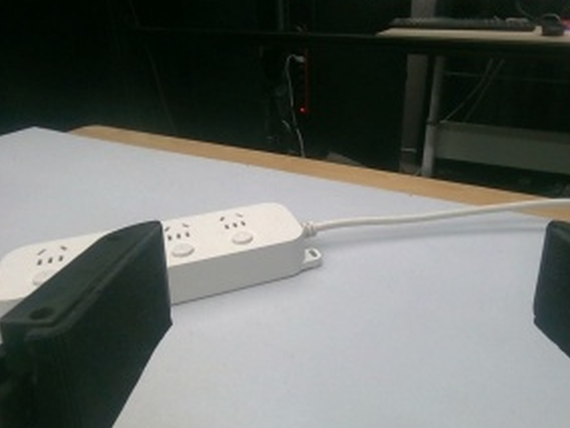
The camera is 18.6 centimetres above the work surface.
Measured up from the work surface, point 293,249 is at 2.2 centimetres.
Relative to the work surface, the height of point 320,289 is 0.0 centimetres.
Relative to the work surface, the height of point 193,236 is 3.1 centimetres.
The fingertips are 13.0 centimetres off the work surface.
